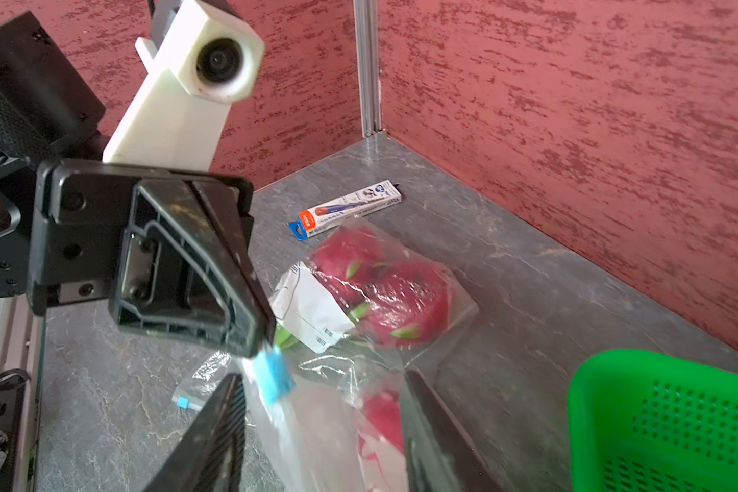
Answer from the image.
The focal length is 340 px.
Question: Please state the horizontal and vertical adjustment that aligns the gripper's axis with the green basket at x=691, y=437. Give it in centimetres. Round it. Spell it out.
Answer: Right: thirty-two centimetres; down: twenty-two centimetres

Question: What's the remaining forward stroke to the green basket at x=691, y=437 in centimetres? Round it. Spell it out.
Answer: Twelve centimetres

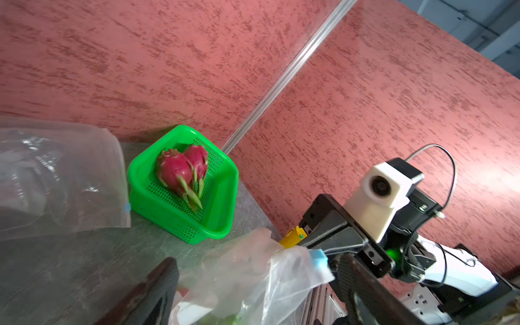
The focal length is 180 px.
Question: What's the remaining forward stroke to the green basket at x=154, y=201 in centimetres? Round it. Spell it out.
Answer: Twenty-three centimetres

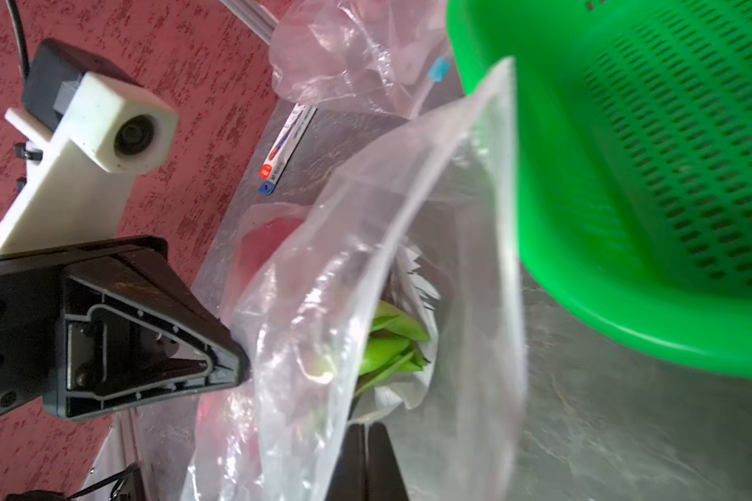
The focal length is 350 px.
Question: What's the remaining forward stroke to the bag at x=357, y=47 in centimetres? Round it. Spell it out.
Answer: Thirty-one centimetres

